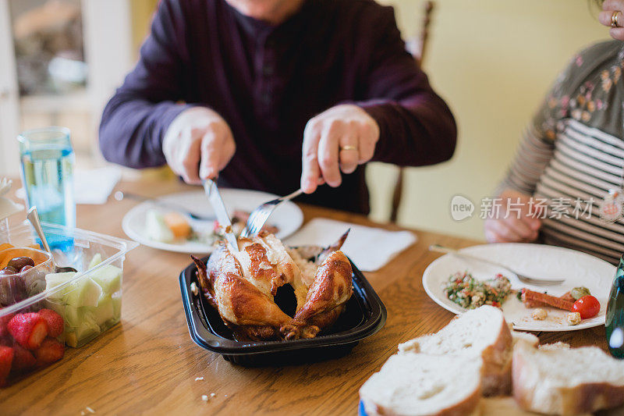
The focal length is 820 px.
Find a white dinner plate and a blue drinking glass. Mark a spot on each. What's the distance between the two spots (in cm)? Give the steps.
White dinner plate: pixel (530, 268), depth: about 112.9 cm
Blue drinking glass: pixel (50, 179), depth: about 113.0 cm
Gap in the image plane: about 67.2 cm
Depth gap = 113.0 - 112.9 = 0.1 cm
Total distance = sqrt(gap in the image plane^2 + depth gap^2) = sqrt(67.2^2 + 0.1^2) = 67.2 cm
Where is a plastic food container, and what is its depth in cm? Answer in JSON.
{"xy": [288, 350], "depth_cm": 87.1}
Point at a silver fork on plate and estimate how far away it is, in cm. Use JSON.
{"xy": [498, 264], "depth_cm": 110.9}
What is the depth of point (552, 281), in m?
1.072
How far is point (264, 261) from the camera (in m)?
0.931
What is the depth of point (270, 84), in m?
1.433
